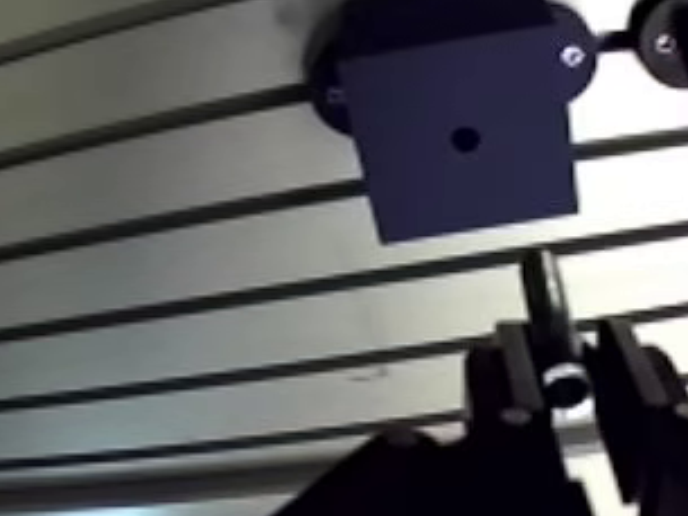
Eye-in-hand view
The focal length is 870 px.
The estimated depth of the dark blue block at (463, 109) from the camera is 0.287 metres.
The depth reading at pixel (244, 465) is 0.499 metres.
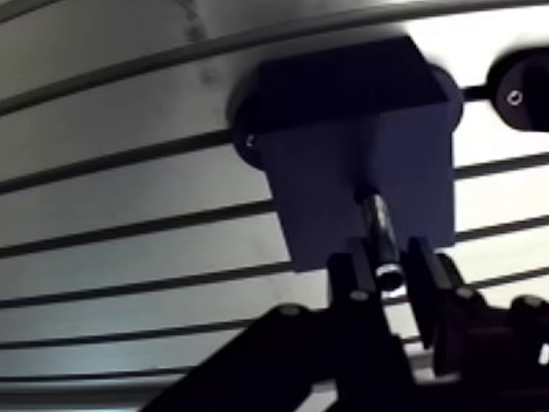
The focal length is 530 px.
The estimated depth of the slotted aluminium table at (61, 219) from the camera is 0.312 metres.
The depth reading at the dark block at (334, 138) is 0.195 metres.
